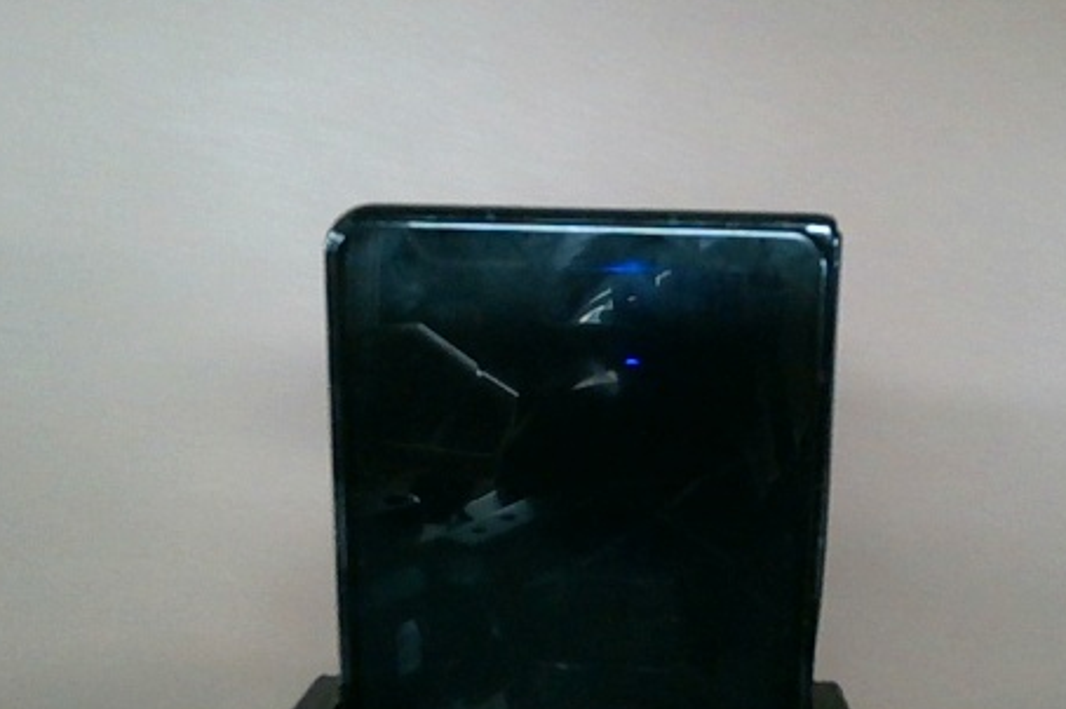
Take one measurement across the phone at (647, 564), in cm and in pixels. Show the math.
Physical span ≈ 6.7 cm
Edge pixels: (339, 564), (820, 564)
Span in pixels = 820 - 339 = 481 px
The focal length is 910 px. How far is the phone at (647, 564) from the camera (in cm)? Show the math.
Depth = focal length * physical span / span in pixels = 910 * 6.7 / 481 = 12.7 cm
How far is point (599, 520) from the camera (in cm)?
12.5
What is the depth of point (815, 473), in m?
0.122
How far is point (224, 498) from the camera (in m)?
0.303
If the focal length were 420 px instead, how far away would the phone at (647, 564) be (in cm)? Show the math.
Depth = focal length * physical span / span in pixels = 420 * 6.7 / 481 = 5.9 cm
